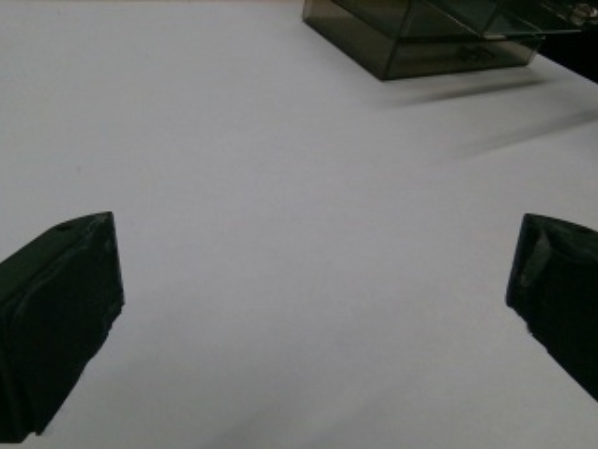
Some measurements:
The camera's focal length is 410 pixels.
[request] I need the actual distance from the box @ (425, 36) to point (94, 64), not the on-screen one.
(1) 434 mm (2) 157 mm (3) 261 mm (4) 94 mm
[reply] 3
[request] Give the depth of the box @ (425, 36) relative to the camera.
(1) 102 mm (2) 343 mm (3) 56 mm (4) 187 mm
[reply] 2
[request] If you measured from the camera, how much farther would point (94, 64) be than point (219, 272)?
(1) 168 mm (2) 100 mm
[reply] 2
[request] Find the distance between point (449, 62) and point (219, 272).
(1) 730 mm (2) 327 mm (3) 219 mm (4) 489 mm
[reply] 2
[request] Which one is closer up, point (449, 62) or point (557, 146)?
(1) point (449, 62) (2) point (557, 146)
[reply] 2
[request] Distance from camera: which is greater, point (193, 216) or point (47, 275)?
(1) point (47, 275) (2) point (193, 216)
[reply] 2
